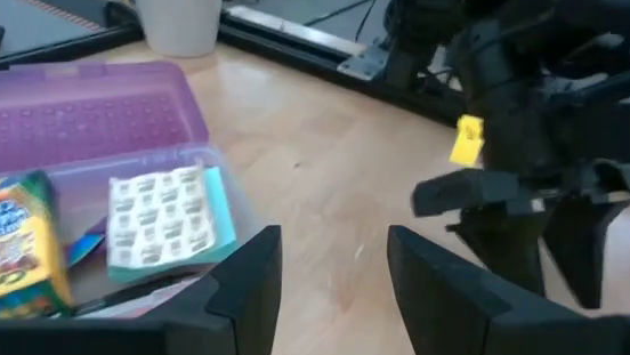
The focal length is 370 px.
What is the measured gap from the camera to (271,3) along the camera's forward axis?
3.796m

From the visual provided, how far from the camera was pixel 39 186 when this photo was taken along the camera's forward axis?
8.96 inches

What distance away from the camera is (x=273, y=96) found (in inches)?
18.22

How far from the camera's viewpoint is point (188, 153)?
28.9 cm

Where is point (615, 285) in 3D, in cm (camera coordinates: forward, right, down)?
(30.1, 24.1, 8.7)

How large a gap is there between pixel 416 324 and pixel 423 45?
423 mm

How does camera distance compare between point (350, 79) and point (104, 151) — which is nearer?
point (104, 151)

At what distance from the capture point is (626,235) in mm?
354

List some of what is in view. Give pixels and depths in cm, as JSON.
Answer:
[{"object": "small patterned pack", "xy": [163, 217], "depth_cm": 23.7}]

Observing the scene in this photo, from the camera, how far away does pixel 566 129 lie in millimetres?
226

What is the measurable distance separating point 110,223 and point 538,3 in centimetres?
28.2

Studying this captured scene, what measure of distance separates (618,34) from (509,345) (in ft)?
0.684

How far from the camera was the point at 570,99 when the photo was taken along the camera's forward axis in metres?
0.228

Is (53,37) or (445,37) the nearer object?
(445,37)

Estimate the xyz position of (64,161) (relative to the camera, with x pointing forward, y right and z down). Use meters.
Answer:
(0.297, -0.208, -0.013)

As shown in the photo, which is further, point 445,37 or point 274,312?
point 445,37

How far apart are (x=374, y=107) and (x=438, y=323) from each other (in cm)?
42.4

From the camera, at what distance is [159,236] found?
0.227 m
